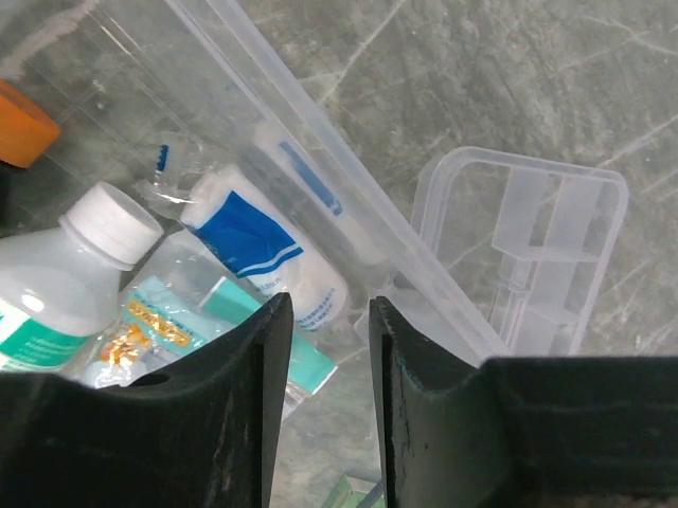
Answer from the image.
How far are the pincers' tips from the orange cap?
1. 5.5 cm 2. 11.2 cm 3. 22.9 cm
2
